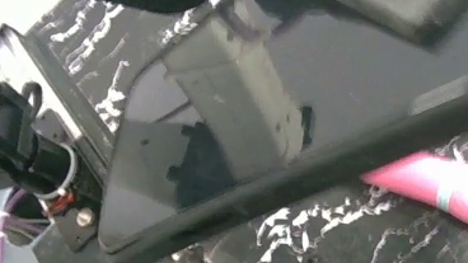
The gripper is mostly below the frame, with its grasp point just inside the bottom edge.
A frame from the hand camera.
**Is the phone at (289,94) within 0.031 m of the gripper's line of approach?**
nope

